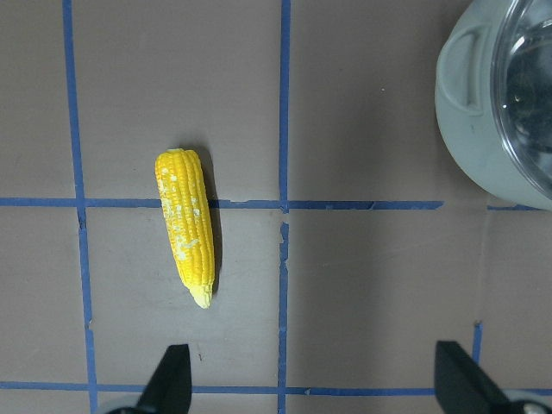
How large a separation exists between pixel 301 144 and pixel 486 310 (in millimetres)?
300

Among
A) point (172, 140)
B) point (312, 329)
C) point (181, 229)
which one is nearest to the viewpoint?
point (181, 229)

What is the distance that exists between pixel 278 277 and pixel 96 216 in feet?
0.744

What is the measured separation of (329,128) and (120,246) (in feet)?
0.924

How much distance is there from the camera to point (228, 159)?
0.458m

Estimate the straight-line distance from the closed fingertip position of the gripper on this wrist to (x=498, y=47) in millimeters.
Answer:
292

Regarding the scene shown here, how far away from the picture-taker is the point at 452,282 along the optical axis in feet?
1.566

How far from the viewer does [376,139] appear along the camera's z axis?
452 mm

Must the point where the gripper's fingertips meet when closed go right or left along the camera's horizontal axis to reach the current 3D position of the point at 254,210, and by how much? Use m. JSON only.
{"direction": "left", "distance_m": 0.041}

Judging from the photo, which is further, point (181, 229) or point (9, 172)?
point (9, 172)

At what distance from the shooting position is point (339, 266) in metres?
0.476

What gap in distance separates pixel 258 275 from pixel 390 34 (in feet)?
1.020

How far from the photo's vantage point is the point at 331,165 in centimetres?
45.7

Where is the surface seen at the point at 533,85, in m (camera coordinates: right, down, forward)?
(0.249, -0.118, 0.389)

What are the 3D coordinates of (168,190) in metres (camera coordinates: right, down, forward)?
(-0.117, -0.017, 0.419)

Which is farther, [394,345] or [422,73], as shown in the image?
[394,345]

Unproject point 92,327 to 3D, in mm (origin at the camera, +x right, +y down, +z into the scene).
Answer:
(-231, 150, 492)

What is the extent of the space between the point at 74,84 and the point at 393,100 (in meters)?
0.357

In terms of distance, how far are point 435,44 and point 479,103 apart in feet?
0.444

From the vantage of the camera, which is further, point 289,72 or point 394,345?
point 394,345

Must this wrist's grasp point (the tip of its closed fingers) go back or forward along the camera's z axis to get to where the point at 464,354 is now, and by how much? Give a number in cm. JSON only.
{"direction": "back", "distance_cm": 2.7}

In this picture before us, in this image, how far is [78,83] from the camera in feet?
1.460

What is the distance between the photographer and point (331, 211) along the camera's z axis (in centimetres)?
46.5

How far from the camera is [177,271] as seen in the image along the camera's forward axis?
0.480 metres

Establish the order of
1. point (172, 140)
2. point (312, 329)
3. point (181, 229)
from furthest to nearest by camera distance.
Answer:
point (312, 329) → point (172, 140) → point (181, 229)

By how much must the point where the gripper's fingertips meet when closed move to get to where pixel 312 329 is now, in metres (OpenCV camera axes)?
(0.028, 0.092, 0.328)

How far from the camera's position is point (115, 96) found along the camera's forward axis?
0.447 metres
